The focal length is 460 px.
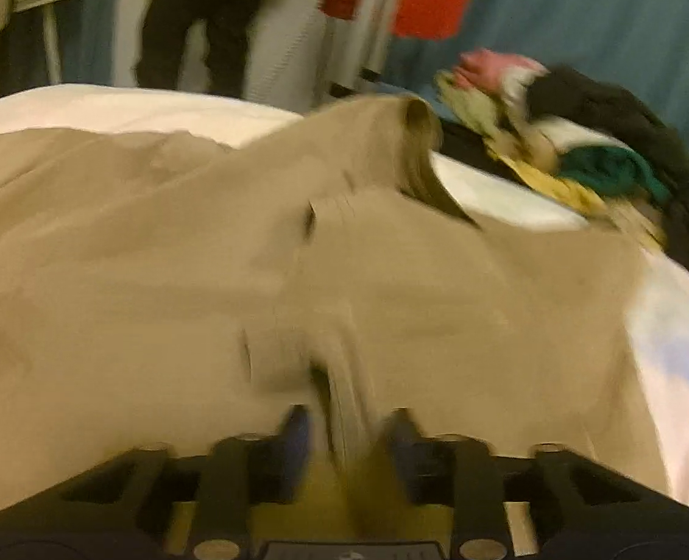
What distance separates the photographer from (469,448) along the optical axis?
0.096 metres

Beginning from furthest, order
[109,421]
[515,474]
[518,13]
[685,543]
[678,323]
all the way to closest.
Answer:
[518,13]
[678,323]
[109,421]
[515,474]
[685,543]

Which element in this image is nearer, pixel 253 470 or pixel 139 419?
pixel 253 470

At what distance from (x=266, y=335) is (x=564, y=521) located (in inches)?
4.80

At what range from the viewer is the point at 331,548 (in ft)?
0.195

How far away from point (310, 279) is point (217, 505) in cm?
12.7

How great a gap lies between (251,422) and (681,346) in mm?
412

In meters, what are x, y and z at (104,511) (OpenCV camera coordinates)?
(-0.042, 0.039, 0.063)

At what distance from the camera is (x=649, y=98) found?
1254 mm

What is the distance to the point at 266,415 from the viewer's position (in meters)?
0.146

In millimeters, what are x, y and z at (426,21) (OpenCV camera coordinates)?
(189, -610, 934)

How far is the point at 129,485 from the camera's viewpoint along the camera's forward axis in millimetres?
74

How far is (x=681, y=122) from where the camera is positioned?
1.271 m

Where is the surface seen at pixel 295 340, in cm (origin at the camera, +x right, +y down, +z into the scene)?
(-1.8, 2.2, 16.5)

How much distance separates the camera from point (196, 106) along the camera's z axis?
0.343 m

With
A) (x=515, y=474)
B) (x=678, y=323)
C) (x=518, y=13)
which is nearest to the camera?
(x=515, y=474)

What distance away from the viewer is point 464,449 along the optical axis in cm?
9.6

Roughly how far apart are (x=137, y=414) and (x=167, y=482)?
0.192 feet

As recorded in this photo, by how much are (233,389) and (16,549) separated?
0.103 m

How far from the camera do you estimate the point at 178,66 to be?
0.940 metres

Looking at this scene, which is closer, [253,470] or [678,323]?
[253,470]

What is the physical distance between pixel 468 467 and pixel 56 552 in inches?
3.12

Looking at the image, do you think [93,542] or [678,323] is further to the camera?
[678,323]
